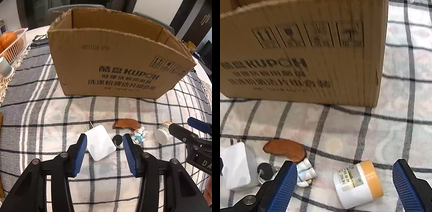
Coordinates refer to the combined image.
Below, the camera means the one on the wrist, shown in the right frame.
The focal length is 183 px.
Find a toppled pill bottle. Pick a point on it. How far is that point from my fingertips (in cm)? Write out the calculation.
Where the fingertips would meet: pixel (345, 166), depth ≈ 12.9 cm
Toppled pill bottle: pixel (356, 187), depth ≈ 15.2 cm
Ahead = object depth - fingertip depth = 15.2 - 12.9 = 2.3 cm
Right of the fingertips ≈ 1.0 cm
Down from the fingertips ≈ 2.6 cm
Straight-line distance = sqrt(ahead^2 + right^2 + down^2) = sqrt(2.3^2 + 1.0^2 + 2.6^2) = 3.6 cm
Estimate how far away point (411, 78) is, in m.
0.23
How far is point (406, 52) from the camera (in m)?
0.25
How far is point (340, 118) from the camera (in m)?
0.22
